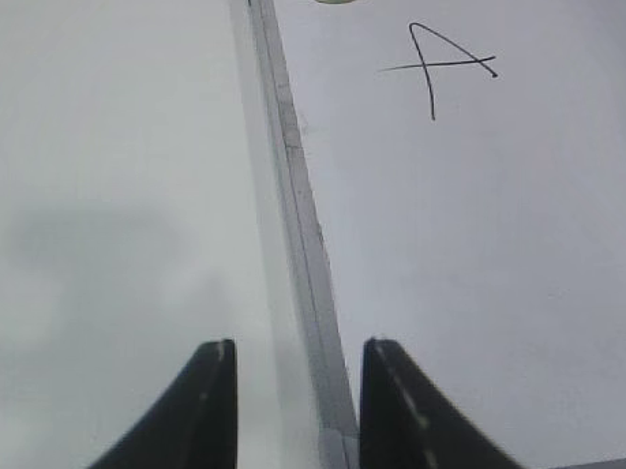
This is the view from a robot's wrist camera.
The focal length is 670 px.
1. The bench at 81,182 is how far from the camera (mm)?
It's roughly 443 millimeters from the lens.
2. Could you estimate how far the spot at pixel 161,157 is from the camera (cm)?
The depth is 45.7 centimeters.
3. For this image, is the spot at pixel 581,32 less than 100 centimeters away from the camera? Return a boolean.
true
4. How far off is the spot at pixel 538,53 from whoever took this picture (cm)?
The depth is 52.5 centimeters.
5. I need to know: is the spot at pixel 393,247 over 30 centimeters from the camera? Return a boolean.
true
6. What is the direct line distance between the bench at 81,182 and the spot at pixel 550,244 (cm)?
About 30.3 centimeters.
